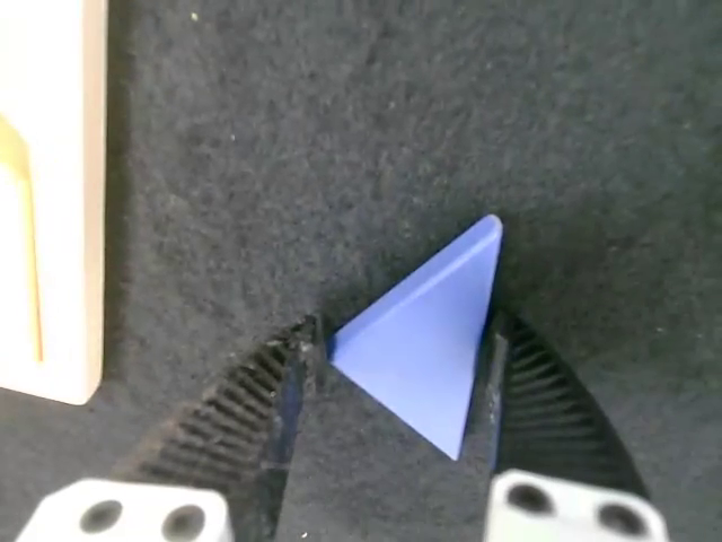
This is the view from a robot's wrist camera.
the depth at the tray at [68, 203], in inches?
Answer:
Approximately 4.2 inches.
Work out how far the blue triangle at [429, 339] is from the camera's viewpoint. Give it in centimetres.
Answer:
Approximately 11.9 centimetres.
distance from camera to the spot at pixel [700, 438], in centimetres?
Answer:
Approximately 13.5 centimetres.
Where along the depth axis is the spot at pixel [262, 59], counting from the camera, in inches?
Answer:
Approximately 3.7 inches.
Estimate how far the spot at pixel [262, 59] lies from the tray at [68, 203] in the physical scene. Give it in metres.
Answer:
Approximately 0.051 metres.
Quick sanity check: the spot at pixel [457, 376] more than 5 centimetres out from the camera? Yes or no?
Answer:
Yes.
